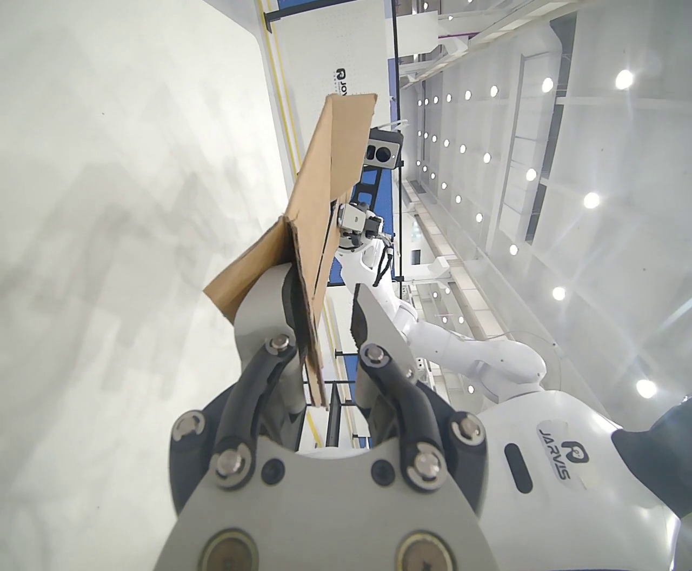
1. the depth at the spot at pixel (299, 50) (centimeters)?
about 232.6 centimeters
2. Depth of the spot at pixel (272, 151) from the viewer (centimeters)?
about 54.9 centimeters
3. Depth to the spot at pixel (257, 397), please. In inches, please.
about 2.9 inches
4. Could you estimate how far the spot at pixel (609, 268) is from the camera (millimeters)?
about 2960 millimeters
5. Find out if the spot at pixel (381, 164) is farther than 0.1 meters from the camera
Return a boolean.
true
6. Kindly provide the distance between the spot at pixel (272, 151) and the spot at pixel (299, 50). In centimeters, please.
about 265.7 centimeters
